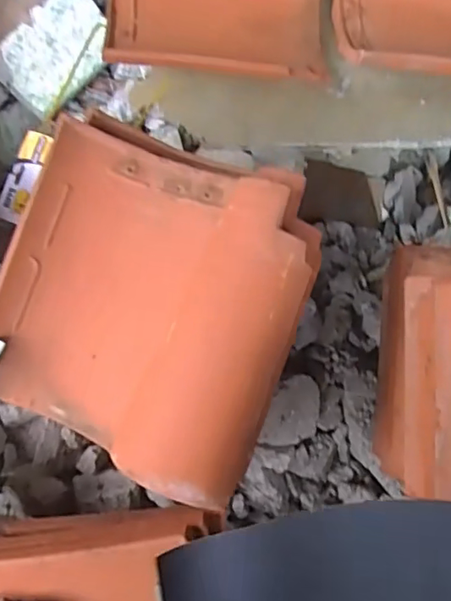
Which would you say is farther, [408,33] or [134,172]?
[408,33]

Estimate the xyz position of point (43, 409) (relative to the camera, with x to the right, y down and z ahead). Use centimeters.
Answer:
(-20.3, 12.1, 61.4)

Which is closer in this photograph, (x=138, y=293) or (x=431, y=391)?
(x=431, y=391)

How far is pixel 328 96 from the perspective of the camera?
0.77 metres

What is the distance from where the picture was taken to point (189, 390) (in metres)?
0.54

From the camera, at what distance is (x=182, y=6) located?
29.84 inches

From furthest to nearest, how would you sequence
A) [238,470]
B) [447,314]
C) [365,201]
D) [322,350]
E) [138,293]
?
[365,201]
[322,350]
[138,293]
[238,470]
[447,314]

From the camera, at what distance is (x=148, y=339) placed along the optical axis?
1.878ft

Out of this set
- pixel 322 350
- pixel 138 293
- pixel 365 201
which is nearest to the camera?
pixel 138 293

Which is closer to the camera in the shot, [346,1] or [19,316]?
[19,316]

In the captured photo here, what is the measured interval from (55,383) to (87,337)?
6.4 cm

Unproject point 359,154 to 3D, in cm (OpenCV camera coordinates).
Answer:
(22.3, -24.3, 87.1)

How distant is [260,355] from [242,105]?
420mm

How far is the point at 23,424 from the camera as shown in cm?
79.8

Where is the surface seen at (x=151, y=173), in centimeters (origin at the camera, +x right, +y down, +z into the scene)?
(-8.4, -14.5, 61.6)

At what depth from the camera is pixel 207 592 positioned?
0.34 meters

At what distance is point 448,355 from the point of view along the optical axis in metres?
0.47

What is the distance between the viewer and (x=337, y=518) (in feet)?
1.13

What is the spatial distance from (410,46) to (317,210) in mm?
286

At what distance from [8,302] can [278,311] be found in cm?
29.8

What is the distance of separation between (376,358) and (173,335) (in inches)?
12.97

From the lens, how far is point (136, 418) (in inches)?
22.27

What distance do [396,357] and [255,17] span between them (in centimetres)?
53.0
